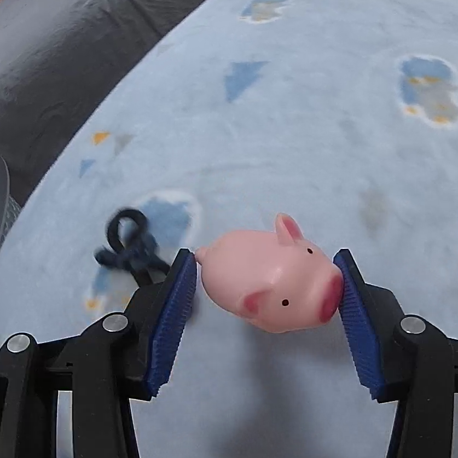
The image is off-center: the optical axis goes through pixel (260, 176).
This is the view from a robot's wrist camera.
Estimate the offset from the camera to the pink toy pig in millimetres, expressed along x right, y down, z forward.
(3, 29, 94)

